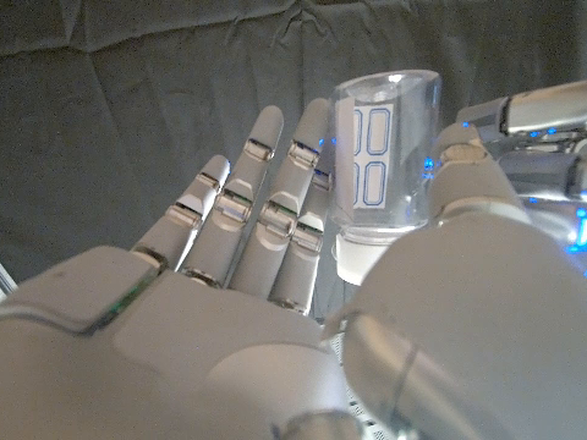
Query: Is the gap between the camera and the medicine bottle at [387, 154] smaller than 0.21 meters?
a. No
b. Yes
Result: b. Yes
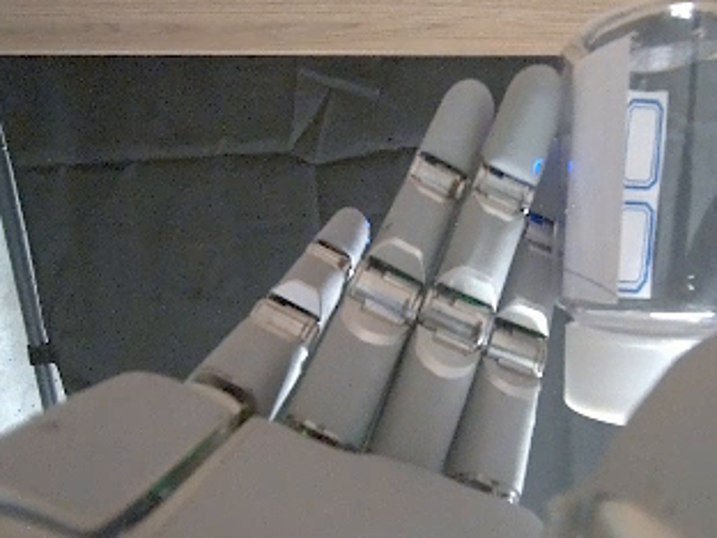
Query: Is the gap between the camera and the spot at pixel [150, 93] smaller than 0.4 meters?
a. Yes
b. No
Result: b. No
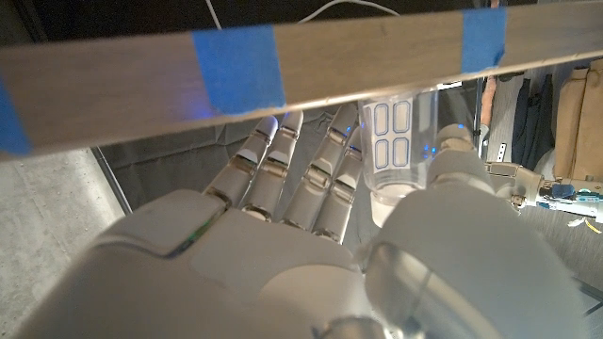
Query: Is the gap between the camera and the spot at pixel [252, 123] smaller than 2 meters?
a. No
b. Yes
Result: b. Yes
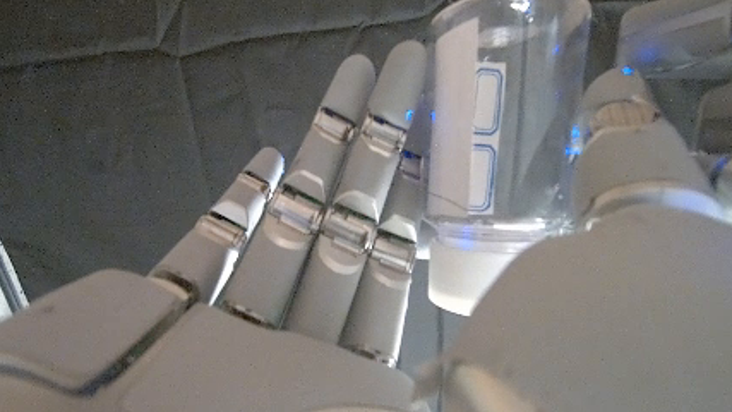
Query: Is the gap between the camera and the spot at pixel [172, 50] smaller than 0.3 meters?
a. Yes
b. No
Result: b. No
